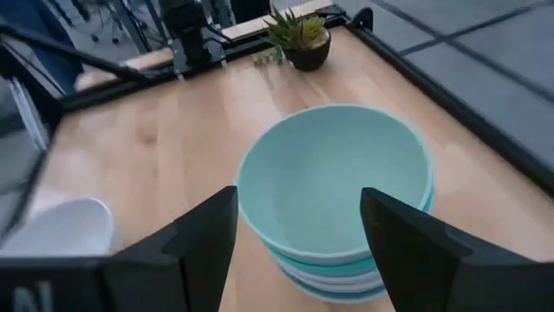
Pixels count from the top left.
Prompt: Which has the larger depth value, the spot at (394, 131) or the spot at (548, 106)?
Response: The spot at (548, 106)

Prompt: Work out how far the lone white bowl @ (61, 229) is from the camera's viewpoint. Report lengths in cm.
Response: 37.0 centimeters

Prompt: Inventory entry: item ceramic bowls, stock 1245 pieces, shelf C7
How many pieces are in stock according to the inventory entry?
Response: 1245 pieces

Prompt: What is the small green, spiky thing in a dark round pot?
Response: A succulent-like potted plant

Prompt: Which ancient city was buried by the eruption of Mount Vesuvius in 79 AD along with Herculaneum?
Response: Pompeii was buried by that eruption.

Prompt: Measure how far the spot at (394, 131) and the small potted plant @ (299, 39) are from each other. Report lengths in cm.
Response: 36.9 centimeters

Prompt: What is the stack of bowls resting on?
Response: A light wooden tabletop

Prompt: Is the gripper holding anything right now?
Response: It doesn't look like it is gripping anything, though its open jaws are near a stack of bowls.

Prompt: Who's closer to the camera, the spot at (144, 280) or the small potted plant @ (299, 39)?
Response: The spot at (144, 280)

